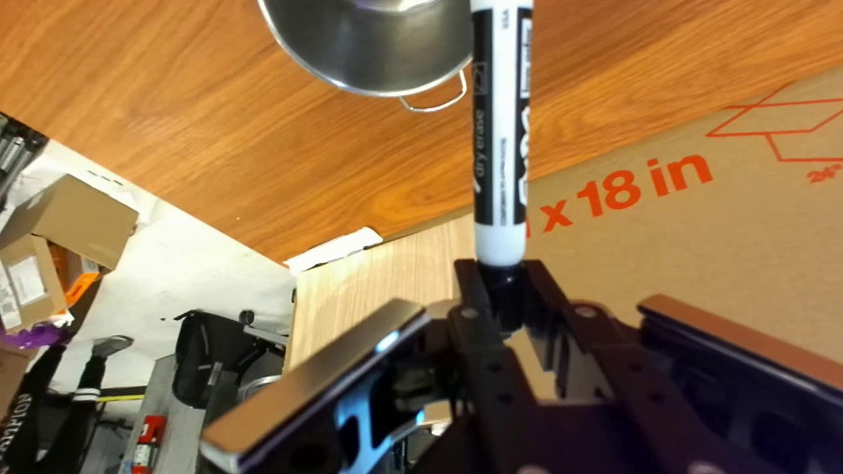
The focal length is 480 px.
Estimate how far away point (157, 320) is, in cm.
261.3
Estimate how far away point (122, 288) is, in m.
2.294
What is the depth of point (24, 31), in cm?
28.6
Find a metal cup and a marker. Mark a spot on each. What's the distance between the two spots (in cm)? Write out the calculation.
Metal cup: pixel (384, 47), depth: about 25.2 cm
Marker: pixel (504, 237), depth: about 15.7 cm
Difference in the image plane: about 11.0 cm
Depth difference = 25.2 - 15.7 = 9.5 cm
Straight-line distance = sqrt(difference in the image plane^2 + depth difference^2) = sqrt(11.0^2 + 9.5^2) = 14.5 cm
